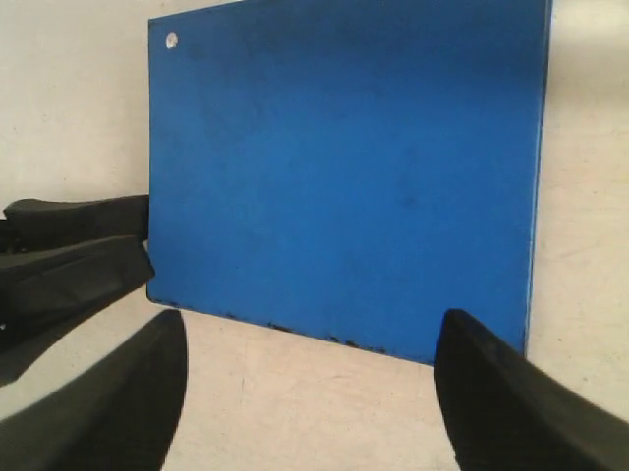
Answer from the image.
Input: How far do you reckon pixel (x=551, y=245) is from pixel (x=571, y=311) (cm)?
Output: Close to 2.4 centimetres.
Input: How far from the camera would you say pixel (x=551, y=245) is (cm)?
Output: It's 17.6 centimetres away.
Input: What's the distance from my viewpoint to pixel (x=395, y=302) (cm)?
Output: Depth: 19.3 centimetres.
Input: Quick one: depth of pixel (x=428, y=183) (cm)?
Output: Around 18.4 centimetres.
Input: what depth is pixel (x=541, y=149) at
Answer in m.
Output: It's 0.169 metres away.
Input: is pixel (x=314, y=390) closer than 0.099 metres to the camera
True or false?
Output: false
